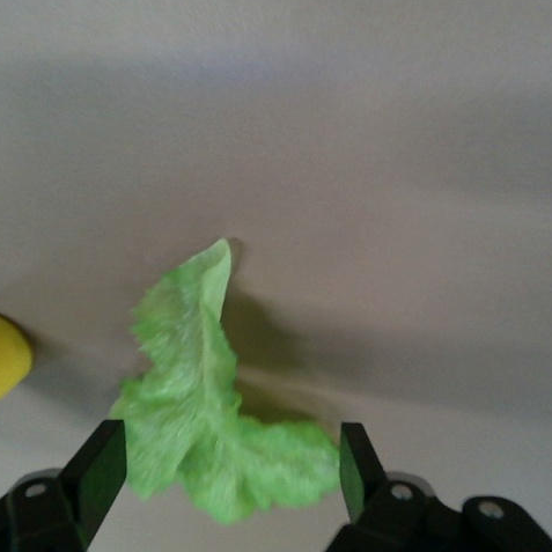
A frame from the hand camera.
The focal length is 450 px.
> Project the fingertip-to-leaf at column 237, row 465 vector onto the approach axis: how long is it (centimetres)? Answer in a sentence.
The approach-axis offset between the TCP and the leaf is 7 cm.
